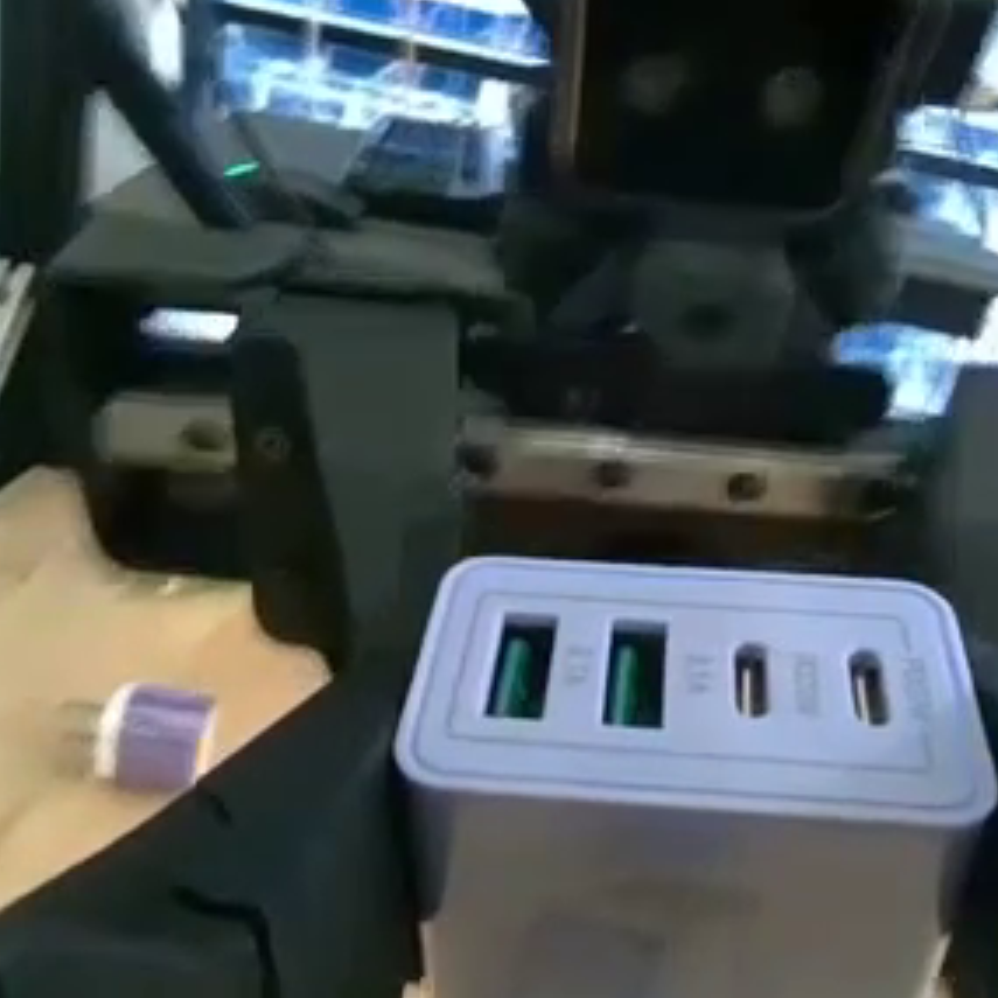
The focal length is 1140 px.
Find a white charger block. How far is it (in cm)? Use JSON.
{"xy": [695, 765], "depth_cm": 8.8}
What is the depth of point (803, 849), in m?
0.087
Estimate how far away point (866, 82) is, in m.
0.157
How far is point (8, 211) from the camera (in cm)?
55.6
